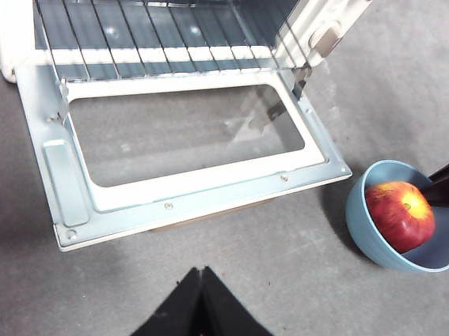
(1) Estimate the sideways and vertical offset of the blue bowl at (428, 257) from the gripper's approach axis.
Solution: Right 23.2 centimeters; down 12.3 centimeters.
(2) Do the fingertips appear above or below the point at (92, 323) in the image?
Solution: Above.
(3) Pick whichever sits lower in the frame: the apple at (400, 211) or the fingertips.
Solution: The fingertips.
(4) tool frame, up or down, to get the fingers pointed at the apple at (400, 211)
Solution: Down.
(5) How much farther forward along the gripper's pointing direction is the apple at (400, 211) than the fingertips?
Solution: 21.4 centimeters.
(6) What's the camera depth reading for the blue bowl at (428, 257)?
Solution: 37.0 centimeters.
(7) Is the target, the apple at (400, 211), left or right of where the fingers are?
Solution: Right.
